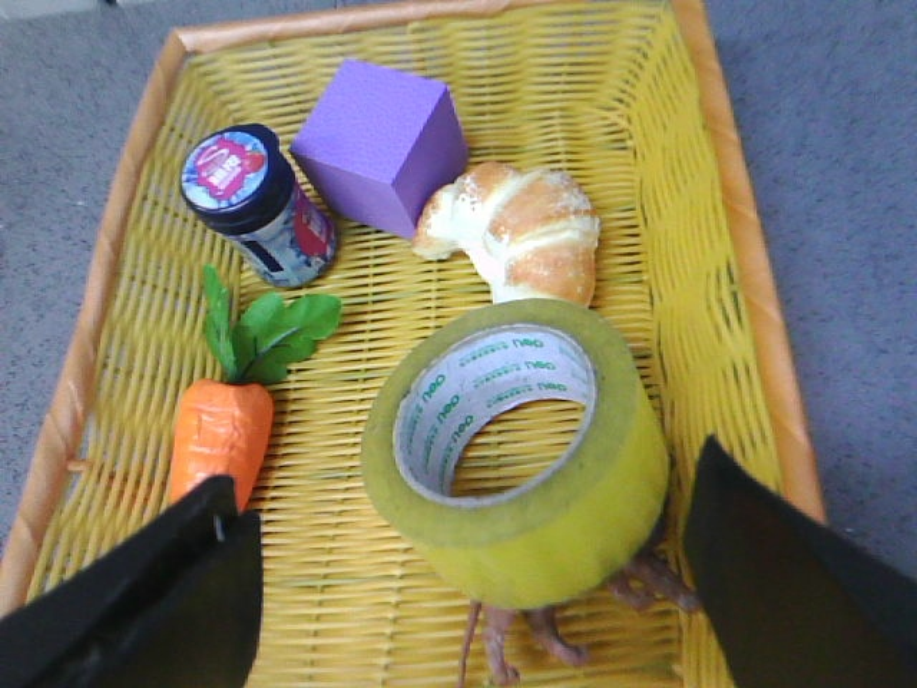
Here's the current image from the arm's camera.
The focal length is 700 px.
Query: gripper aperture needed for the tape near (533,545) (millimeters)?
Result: 102 millimeters, roughly.
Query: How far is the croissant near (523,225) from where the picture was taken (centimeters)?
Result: Its depth is about 32.2 centimeters.
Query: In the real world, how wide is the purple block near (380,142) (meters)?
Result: About 0.074 meters, judging by the image.
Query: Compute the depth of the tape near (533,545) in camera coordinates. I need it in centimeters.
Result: Somewhere near 22.8 centimeters.
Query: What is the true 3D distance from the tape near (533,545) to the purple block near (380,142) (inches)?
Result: 7.8 inches or so.
